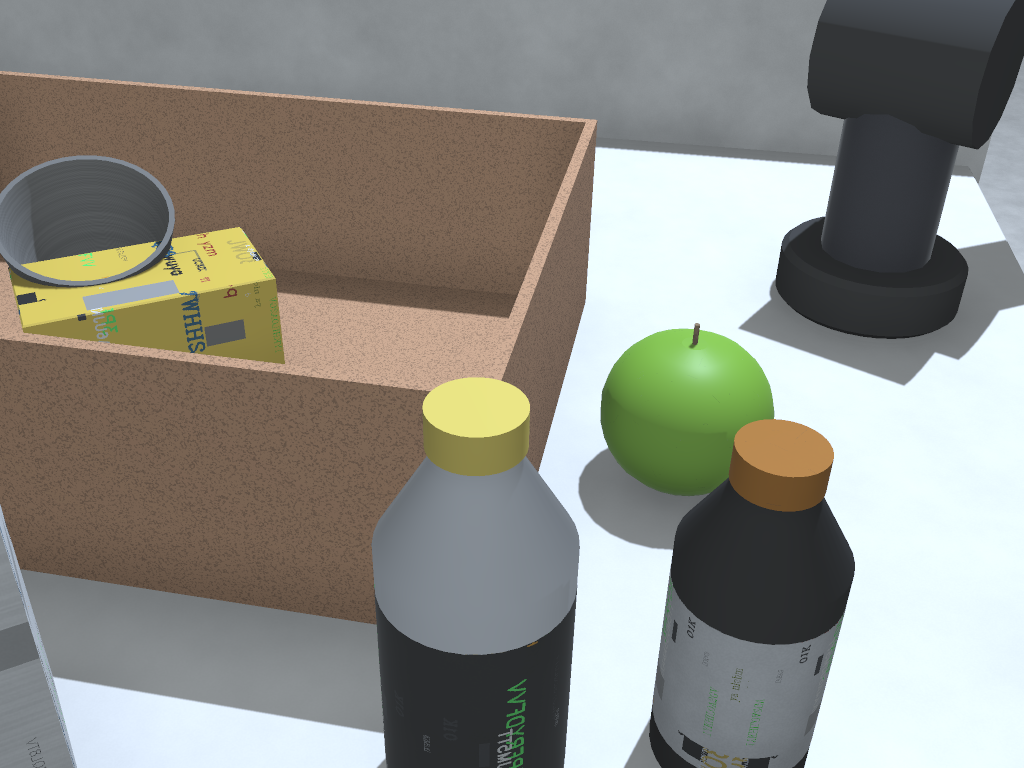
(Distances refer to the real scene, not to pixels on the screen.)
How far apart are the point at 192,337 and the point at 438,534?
300 mm

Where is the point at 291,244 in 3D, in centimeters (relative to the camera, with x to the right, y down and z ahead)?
(-14.4, -9.1, 69.9)

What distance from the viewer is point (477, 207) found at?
660mm

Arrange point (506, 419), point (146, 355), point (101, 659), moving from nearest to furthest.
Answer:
point (506, 419) → point (146, 355) → point (101, 659)

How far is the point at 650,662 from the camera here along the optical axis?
1.419 ft

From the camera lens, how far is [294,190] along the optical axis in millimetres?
678

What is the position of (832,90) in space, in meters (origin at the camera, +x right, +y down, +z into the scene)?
(0.184, -0.168, 0.614)

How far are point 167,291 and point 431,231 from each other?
18.8 centimetres

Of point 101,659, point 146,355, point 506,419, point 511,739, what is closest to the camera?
point 506,419

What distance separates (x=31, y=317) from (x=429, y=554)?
1.022 feet

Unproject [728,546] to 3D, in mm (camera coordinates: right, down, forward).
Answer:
(67, 50, 331)

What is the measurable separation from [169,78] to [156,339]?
0.525 m

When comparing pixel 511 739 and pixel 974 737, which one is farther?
pixel 974 737

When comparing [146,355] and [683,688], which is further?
[146,355]

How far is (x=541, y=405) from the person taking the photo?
1.693 ft

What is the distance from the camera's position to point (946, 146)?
24.24 inches

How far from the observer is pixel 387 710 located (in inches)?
13.59

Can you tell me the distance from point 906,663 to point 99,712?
0.318 metres

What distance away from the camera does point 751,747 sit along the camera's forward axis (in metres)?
0.359

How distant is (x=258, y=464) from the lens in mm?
412

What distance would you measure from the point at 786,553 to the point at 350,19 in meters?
0.738

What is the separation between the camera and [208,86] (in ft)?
3.218
